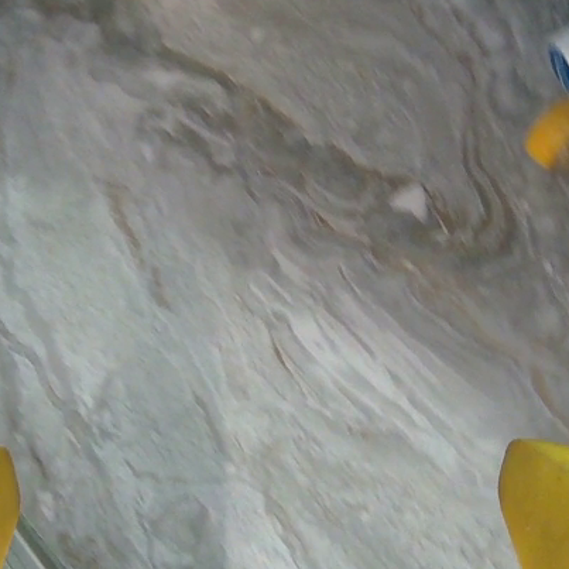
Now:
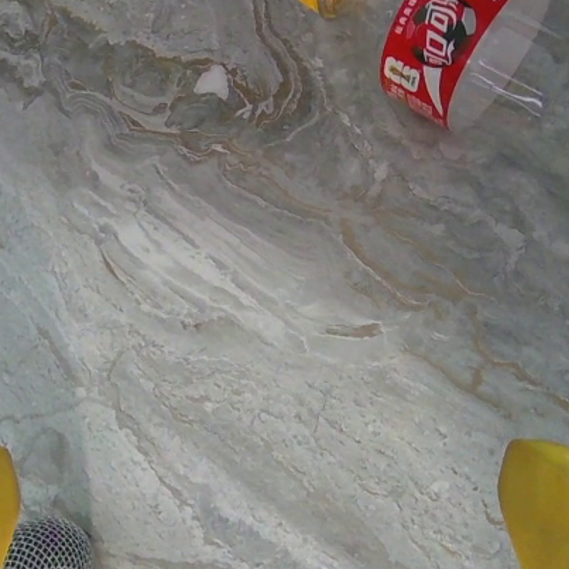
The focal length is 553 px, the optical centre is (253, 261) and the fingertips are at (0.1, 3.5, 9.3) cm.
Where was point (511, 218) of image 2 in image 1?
out of view
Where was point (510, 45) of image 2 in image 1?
out of view
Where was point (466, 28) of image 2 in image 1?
out of view
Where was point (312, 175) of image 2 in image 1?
[506, 314]
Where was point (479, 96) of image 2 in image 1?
out of view
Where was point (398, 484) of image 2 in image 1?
out of view
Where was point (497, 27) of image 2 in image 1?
out of view
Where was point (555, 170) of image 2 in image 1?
out of view
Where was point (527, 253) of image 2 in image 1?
out of view
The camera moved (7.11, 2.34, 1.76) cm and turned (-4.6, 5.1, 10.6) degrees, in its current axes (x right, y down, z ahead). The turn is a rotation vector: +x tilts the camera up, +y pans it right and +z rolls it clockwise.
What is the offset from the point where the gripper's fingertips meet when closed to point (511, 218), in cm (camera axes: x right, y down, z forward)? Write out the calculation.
Match in image 1: out of view, so can't triangulate
Depth by eye ≈ 22.1 cm
Right of the camera = (x - centre x) × depth / focal length = (511 - 253) × 22.1 / 553 = 10.3 cm
Down from the camera = (y - centre y) × depth / focal length = (218 - 261) × 22.1 / 553 = -1.7 cm
Offset = (right, down, depth) - fingertips = (10.3, -1.7, 22.1) - (0.1, 3.5, 9.3) = (10.2, -5.2, 12.8) cm
Between the fingers? no
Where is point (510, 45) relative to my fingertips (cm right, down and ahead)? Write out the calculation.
Match in image 1: out of view, so can't triangulate
Depth by eye ≈ 17.7 cm
Right of the camera = (x - centre x) × depth / focal length = (510 - 253) × 17.7 / 553 = 8.2 cm
Down from the camera = (y - centre y) × depth / focal length = (45 - 261) × 17.7 / 553 = -6.9 cm
Offset = (right, down, depth) - fingertips = (8.2, -6.9, 17.7) - (0.1, 3.5, 9.3) = (8.1, -10.4, 8.4) cm
Between the fingers? no
